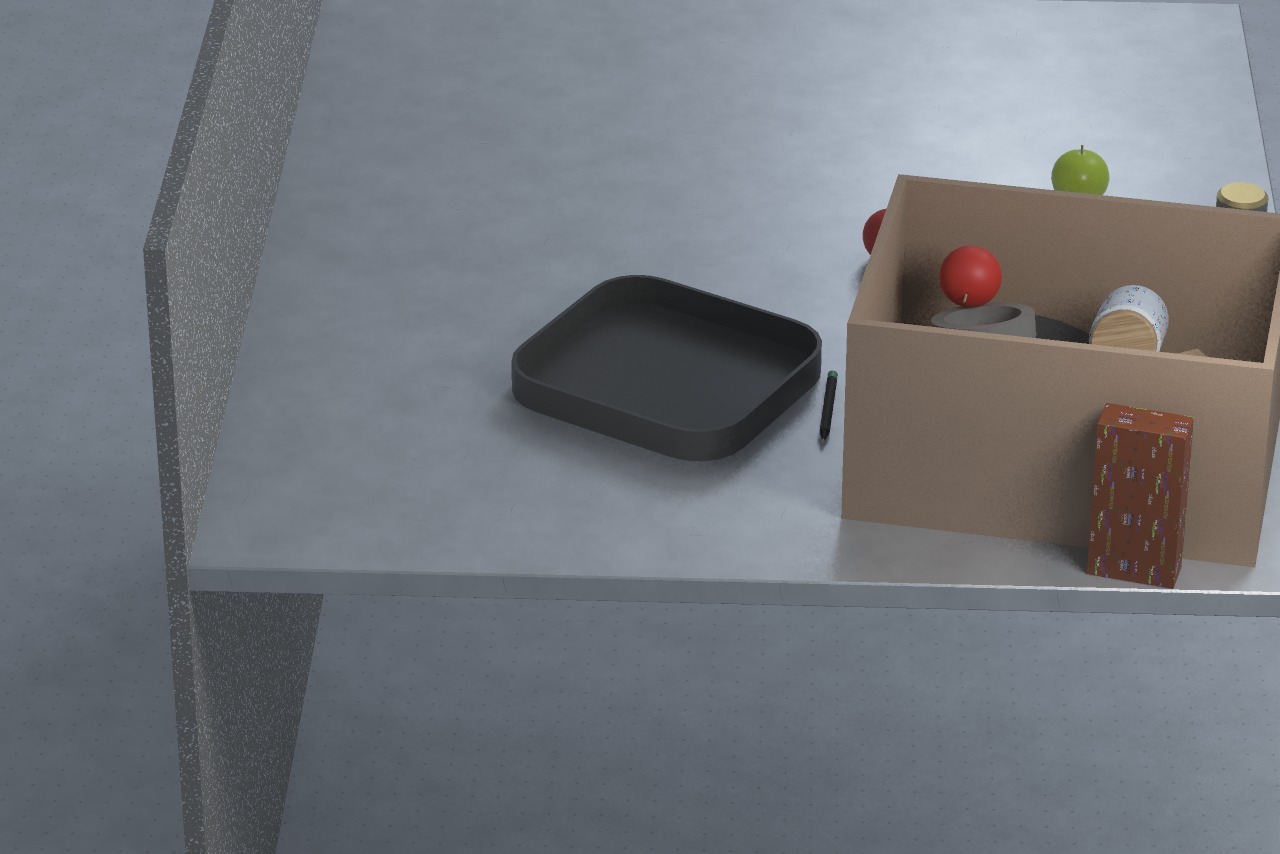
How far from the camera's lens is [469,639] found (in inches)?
202.35

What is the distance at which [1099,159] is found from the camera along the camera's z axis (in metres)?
4.61

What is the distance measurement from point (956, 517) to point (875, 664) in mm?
1043

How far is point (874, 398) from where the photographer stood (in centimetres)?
402.1

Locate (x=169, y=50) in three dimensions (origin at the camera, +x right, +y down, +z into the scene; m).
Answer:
(-0.720, -0.576, 6.475)

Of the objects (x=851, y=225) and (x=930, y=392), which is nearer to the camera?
(x=930, y=392)

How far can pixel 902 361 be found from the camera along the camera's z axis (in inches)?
157.22

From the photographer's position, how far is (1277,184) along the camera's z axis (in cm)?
611.7

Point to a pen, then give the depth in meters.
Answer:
(828, 404), 4.260 meters

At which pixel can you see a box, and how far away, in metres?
(1139, 495), 3.955 metres

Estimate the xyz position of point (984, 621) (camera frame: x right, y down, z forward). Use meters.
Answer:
(0.421, 0.238, 5.173)

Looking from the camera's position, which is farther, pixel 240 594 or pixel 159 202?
pixel 240 594

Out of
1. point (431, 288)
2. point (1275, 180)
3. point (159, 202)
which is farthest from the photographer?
point (1275, 180)

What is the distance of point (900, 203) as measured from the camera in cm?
419.4

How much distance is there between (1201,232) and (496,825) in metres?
1.16

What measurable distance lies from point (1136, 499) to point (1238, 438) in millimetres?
111

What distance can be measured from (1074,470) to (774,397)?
363mm

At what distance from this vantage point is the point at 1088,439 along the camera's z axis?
4.00 m

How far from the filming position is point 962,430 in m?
4.02
